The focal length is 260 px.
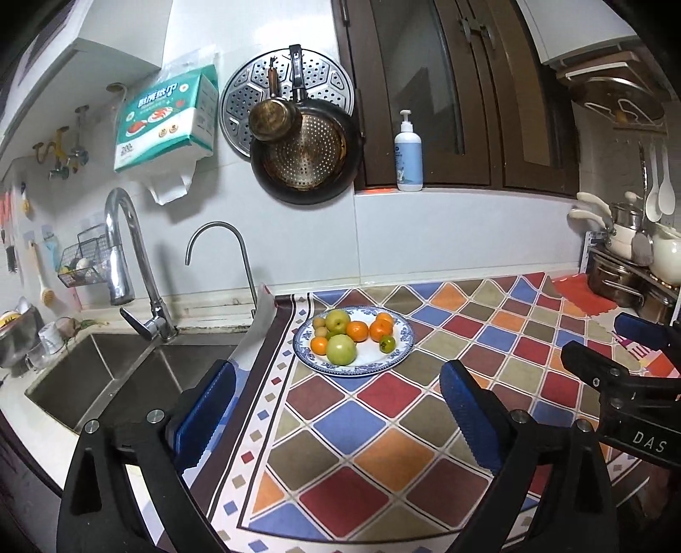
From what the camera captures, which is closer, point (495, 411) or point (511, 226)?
point (495, 411)

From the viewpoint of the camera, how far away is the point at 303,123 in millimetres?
418

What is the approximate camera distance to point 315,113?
0.411 metres

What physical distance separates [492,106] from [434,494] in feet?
2.642

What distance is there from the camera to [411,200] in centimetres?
52.4

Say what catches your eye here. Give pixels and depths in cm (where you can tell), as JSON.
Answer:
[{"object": "steel sink", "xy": [114, 374]}, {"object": "small greenish-orange fruit", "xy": [387, 342], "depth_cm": 41.7}, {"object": "pump bottle", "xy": [408, 154], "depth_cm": 48.8}]

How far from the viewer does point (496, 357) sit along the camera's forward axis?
1.217ft

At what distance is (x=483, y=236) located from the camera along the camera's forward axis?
0.552 meters

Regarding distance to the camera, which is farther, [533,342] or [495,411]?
[533,342]

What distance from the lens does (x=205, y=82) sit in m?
0.358

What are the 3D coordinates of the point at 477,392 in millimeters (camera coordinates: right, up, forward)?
(50, -37, 79)

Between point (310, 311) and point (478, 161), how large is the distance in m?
0.566

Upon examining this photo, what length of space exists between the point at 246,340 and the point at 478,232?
559 mm

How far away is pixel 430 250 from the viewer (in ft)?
1.866

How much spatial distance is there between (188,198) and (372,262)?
1.503ft

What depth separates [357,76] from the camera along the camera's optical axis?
0.465 m

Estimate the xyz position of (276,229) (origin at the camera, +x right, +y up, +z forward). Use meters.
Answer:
(-0.134, 0.131, 0.552)

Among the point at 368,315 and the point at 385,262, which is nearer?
the point at 368,315
